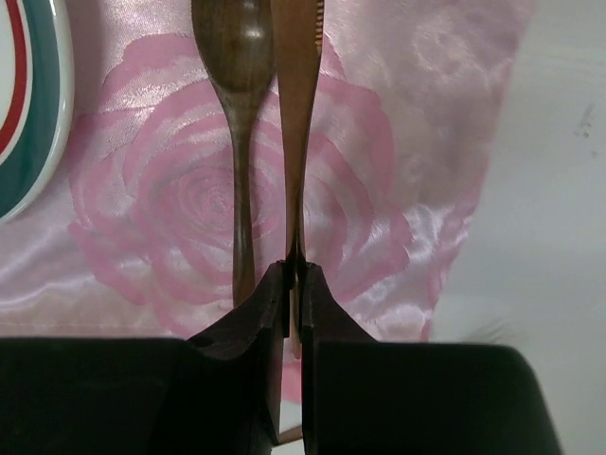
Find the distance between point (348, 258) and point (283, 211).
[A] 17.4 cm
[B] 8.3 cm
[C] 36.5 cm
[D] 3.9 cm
D
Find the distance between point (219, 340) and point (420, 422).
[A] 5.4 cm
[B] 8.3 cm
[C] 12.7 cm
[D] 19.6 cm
A
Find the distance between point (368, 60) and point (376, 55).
0.3 cm
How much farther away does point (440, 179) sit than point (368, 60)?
2.2 cm
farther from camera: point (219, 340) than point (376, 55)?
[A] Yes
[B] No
B
